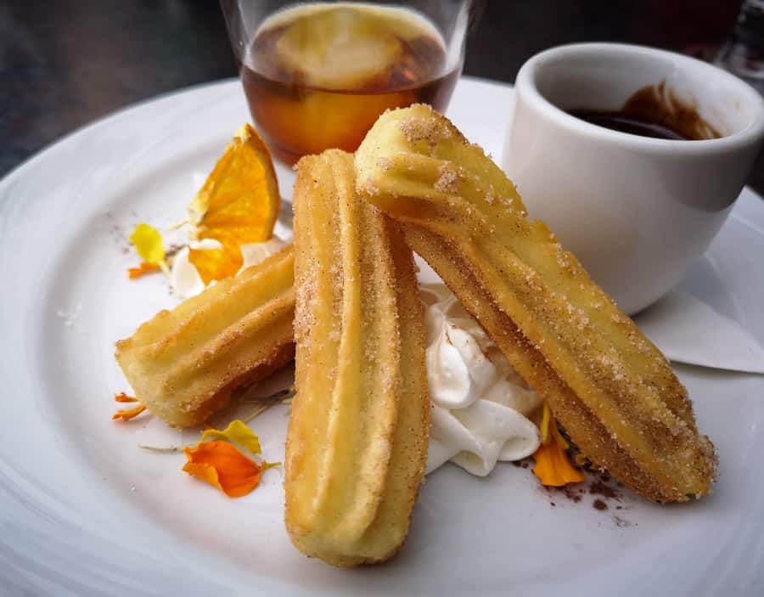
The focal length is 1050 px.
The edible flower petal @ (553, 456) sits twenty-seven centimetres from the camera.
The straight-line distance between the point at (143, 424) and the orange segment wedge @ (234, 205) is eight centimetres.
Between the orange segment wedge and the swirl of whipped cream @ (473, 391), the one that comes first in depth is the swirl of whipped cream.
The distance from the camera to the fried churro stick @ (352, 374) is twenty-four centimetres.
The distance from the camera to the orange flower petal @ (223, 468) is twenty-six centimetres.
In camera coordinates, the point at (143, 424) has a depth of twenty-seven centimetres.
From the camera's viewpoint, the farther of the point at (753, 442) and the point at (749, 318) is the point at (749, 318).
